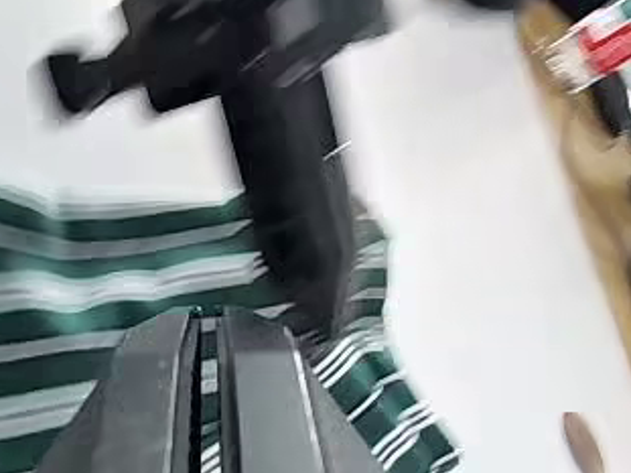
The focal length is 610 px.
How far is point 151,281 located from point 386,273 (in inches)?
6.06

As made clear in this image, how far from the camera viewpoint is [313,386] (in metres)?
0.073

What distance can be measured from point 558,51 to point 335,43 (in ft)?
2.319

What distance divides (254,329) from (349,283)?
0.300 feet

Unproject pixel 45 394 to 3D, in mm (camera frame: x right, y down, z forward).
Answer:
(-82, 48, 175)

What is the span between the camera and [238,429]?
0.066m

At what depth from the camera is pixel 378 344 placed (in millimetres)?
304

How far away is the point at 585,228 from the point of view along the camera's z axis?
1.949 feet

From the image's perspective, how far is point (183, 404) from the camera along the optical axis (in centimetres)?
6.9

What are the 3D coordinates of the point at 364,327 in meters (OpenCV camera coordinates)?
(0.023, 0.044, 0.301)

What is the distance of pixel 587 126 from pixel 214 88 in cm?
68.9

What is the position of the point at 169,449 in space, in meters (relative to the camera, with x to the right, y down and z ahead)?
(-0.015, 0.023, 0.062)

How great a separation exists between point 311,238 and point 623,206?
635 mm

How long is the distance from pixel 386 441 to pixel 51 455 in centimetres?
23.2

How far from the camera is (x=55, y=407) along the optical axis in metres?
0.175

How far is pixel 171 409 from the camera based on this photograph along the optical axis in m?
0.067

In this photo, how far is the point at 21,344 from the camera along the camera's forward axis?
0.579 ft

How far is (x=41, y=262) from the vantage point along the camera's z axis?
0.638ft
